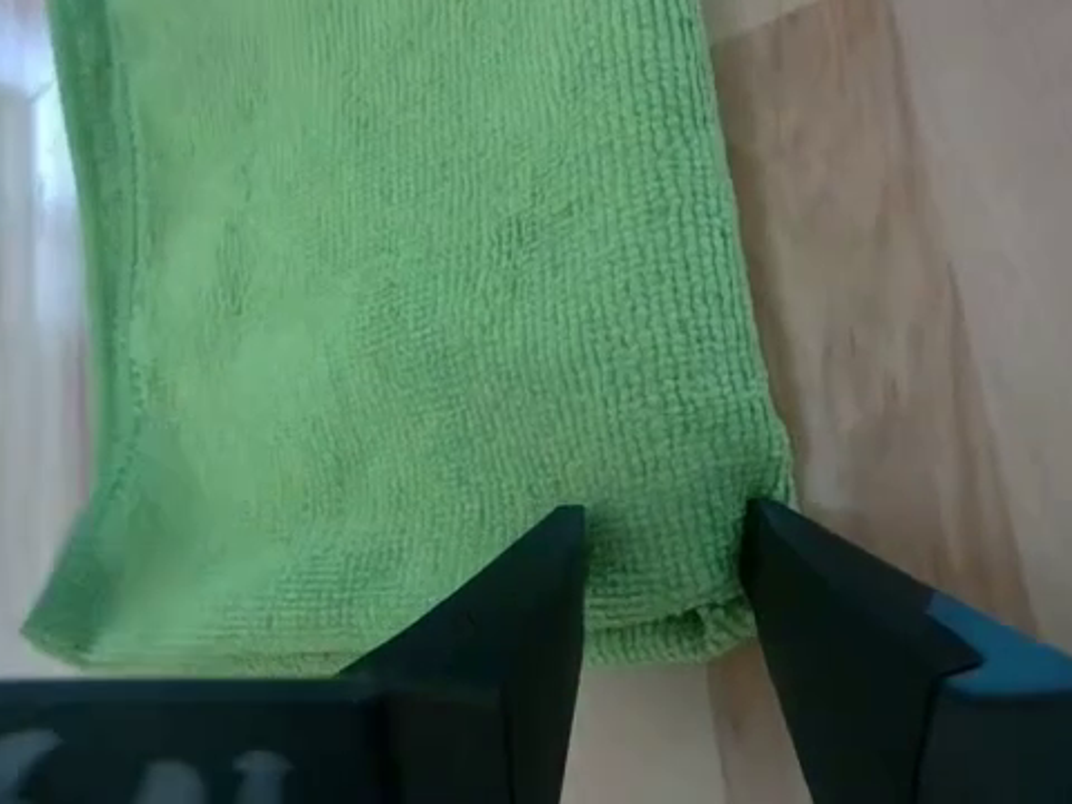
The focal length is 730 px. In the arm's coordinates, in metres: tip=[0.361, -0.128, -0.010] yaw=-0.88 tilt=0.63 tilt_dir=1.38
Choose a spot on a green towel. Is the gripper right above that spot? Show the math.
Green towel: at (423, 316)
Spot straight below the gripper: (663, 535)
Error right in the image ≈ -0.042 m
Error up in the image ≈ 0.037 m
Image right, in the arm's axes = (cos(yaw), sin(yaw)) = (cos(-0.88), sin(-0.88)) = (0.637, -0.771)
Image up, in the arm's axes = (-sin(yaw), cos(yaw)) = (0.771, 0.637)
Move = error right × image right + error up × image up = -0.042 × (0.637, -0.771) + 0.037 × (0.771, 0.637) = (0.002, 0.056) m
Target = tip + move = (0.361, -0.128) + (0.002, 0.056) = (0.363, -0.072) m
Length of the move = √(0.002² + 0.056²) = 0.056 m
Lined up (within 0.02 m)? 0.056 ≥ 0.02, so no
